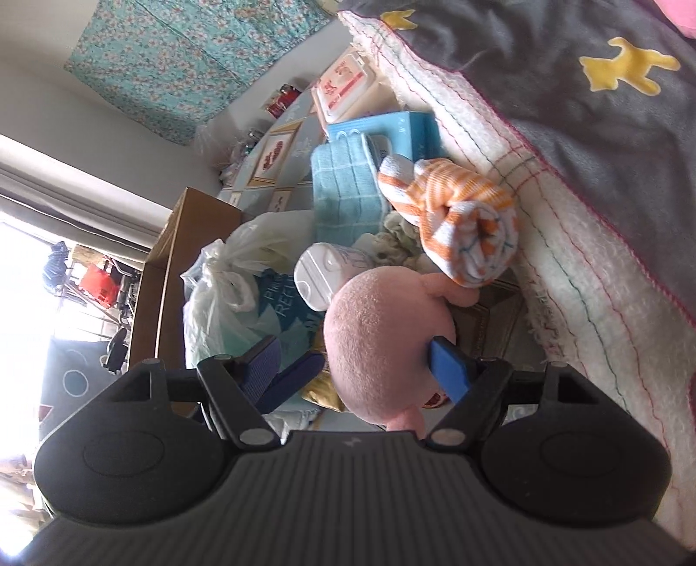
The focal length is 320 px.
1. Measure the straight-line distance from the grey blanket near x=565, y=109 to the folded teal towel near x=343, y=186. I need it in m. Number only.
0.21
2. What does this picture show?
A black gripper reaches toward a pink plush-looking object among bags, cloths, boxes and other household items, beside a bed or similar surface covered with blankets.
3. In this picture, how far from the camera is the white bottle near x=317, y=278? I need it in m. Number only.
0.25
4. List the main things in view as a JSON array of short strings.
["black gripper", "pink plush object", "orange and white striped cloth", "light blue folded cloth", "white plastic bag", "white container", "cardboard box", "blue box", "white blanket with colored stitching", "dark grey fabric with yellow shapes", "floral fabric"]
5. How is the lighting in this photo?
Daylight, with an overexposed bright area at the left
